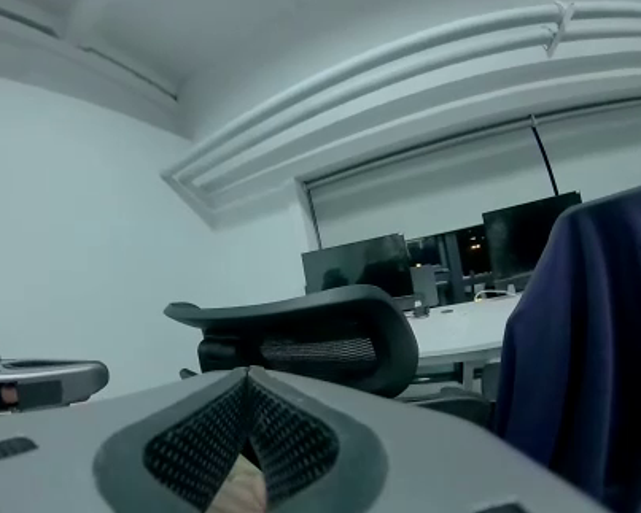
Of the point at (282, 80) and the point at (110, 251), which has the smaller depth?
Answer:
The point at (110, 251)
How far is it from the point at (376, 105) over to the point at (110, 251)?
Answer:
6.1 feet
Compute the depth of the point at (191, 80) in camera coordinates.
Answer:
6.0 feet
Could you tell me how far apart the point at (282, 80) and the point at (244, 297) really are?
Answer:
5.7 feet
